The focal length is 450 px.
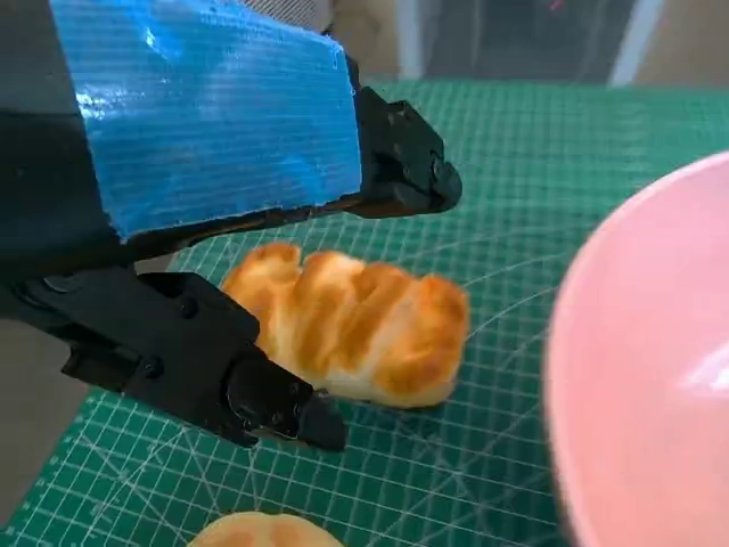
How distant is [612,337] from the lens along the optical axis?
0.442 ft

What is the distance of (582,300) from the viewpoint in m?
0.117

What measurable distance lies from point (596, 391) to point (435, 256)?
129mm

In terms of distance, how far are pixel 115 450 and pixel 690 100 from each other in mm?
397

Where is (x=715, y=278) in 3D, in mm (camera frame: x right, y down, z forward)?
(119, 1, 149)

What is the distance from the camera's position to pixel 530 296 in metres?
0.224

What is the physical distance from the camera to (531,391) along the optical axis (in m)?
0.196

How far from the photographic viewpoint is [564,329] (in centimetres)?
10.9

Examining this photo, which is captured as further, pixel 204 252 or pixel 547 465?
pixel 204 252

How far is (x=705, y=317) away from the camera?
155 mm

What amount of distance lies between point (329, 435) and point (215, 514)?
107mm

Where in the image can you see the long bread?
(347,325)

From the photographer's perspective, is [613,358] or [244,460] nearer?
[613,358]

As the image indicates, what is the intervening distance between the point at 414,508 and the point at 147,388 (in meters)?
0.135

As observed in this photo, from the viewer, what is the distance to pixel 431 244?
0.828 ft

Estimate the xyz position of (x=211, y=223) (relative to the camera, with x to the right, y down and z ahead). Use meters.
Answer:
(-0.021, -0.007, 0.063)

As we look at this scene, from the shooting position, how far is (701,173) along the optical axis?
0.126 metres

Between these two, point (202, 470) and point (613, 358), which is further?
point (202, 470)
